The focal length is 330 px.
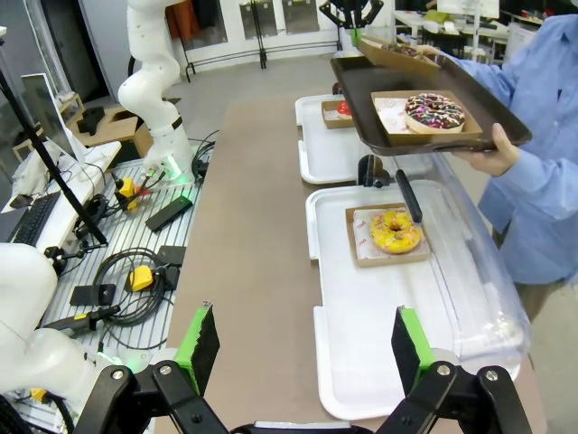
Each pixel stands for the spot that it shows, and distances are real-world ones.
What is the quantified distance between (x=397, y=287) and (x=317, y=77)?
323.2cm

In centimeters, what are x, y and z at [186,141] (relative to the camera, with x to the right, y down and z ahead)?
(-35.4, -28.4, 106.2)

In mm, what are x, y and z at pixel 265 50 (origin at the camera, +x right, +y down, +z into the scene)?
(-311, -2265, 3847)

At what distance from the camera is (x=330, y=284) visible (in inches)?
21.52

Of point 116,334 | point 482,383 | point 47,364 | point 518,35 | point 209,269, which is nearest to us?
point 482,383

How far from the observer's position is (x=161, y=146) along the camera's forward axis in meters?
1.003

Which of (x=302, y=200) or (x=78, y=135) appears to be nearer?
(x=302, y=200)

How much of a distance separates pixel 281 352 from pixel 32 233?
38.31 inches

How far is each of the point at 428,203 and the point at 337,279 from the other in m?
0.268

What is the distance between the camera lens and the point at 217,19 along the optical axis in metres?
3.495

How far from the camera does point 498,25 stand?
2639mm

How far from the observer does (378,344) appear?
461mm

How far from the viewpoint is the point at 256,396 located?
17.09 inches

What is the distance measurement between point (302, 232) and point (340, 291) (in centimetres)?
16.0

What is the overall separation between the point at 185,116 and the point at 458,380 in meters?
3.319

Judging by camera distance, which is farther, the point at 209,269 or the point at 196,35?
the point at 196,35

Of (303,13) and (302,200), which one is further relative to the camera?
(303,13)

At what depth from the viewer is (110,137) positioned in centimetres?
238.2

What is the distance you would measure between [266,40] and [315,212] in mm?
3926

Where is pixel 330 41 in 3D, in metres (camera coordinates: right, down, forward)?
(0.543, -2.421, 3.847)

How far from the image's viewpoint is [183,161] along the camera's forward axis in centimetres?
106.4

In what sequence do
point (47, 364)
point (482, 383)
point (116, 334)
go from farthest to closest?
point (116, 334) > point (47, 364) > point (482, 383)

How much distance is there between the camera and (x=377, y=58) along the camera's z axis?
0.548 metres
